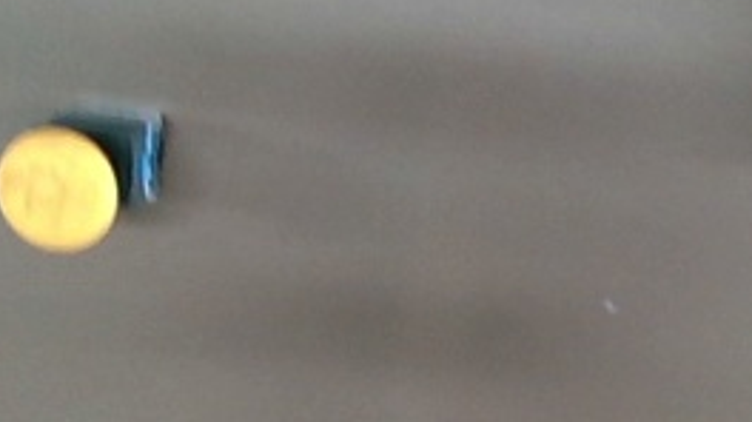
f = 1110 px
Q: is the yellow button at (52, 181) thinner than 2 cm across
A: no
